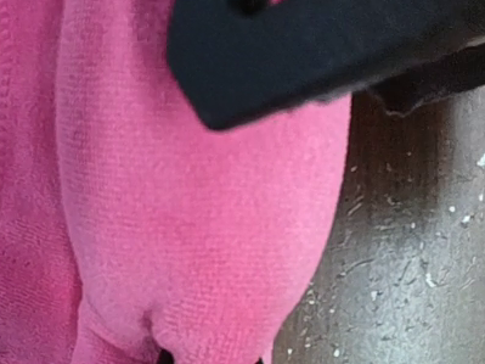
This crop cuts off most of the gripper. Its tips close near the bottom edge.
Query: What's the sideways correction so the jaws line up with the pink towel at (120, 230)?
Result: Left 1.6 centimeters.
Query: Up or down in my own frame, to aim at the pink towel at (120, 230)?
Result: Up.
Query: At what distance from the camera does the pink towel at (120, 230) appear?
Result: 7.0 centimeters.
